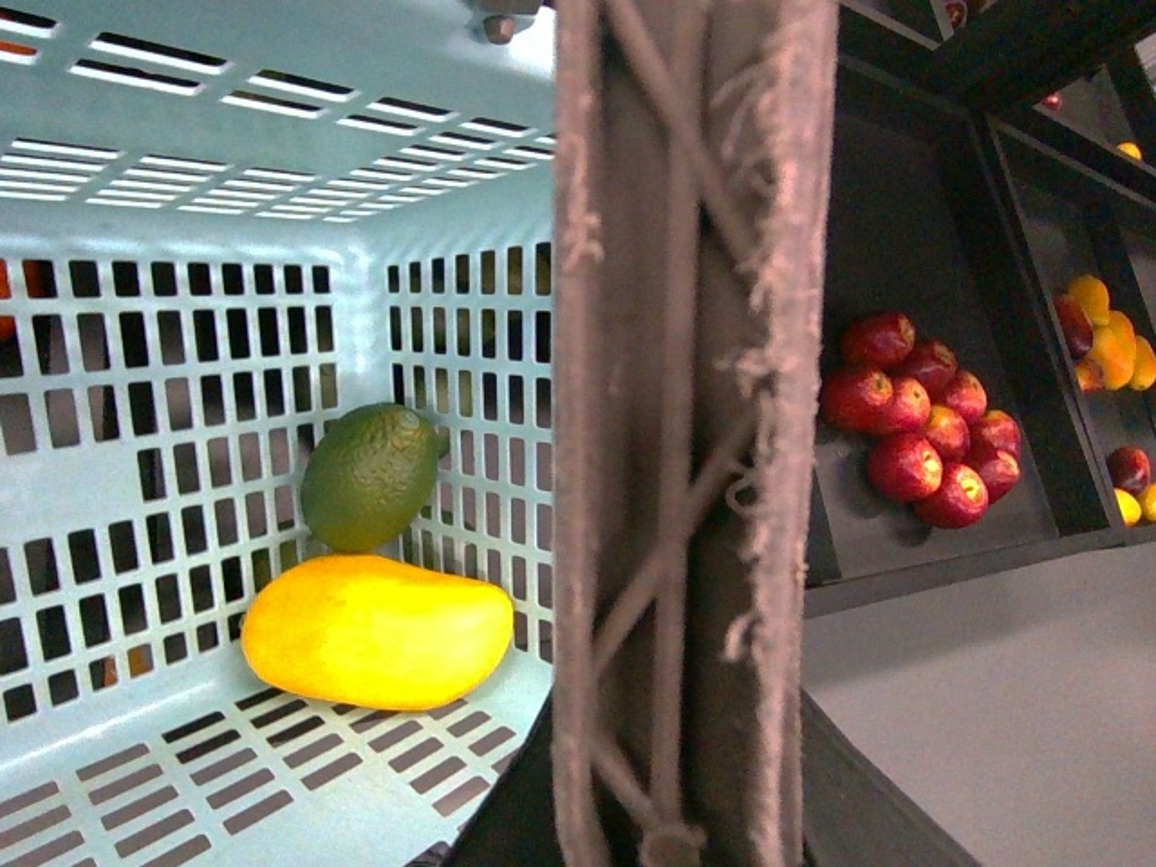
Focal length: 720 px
> Tell me the width of the yellow fruit @ [367, 631] in the real world. Answer in cm. Leave out the unit.
6.0
> what length is the yellow fruit @ [367, 631]
Answer in cm. Leave out the unit.
10.7
